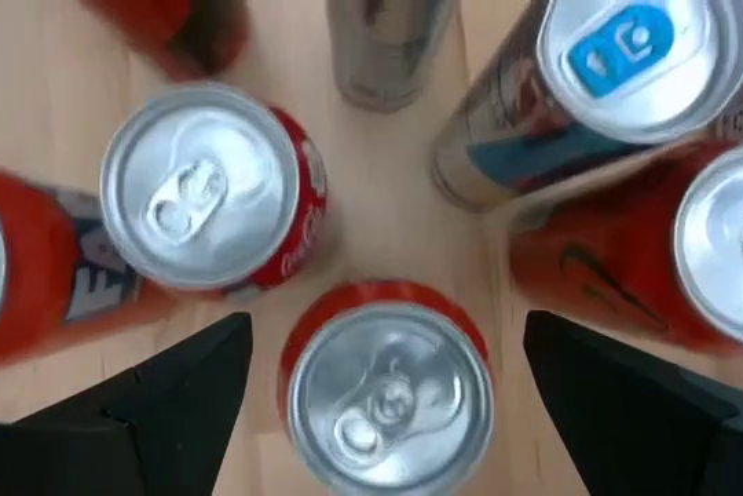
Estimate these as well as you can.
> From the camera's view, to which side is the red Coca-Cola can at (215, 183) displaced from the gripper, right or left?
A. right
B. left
B
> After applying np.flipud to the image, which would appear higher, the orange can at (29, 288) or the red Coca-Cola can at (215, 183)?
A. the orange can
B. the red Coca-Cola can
A
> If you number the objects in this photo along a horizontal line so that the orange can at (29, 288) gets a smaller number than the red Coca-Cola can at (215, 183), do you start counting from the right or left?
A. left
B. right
A
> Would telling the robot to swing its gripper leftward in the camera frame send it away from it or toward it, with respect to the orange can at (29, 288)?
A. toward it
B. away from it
A
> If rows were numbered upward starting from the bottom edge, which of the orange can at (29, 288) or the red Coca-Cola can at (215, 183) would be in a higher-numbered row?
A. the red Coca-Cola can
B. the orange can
A
